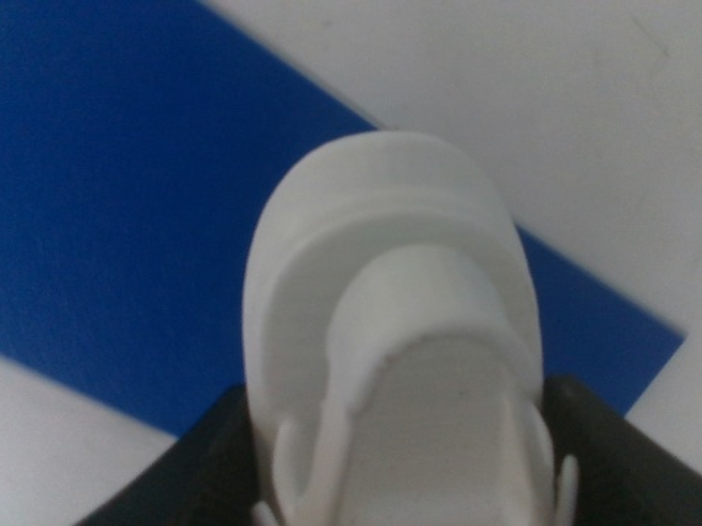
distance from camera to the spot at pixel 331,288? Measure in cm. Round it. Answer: 12 cm.
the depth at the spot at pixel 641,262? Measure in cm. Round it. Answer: 19 cm.
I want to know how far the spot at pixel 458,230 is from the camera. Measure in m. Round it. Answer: 0.19 m.
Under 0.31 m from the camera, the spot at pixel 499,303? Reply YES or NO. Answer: YES.
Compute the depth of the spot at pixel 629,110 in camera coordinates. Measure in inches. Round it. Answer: 7 in.
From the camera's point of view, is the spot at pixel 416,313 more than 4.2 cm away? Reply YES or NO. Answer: YES.
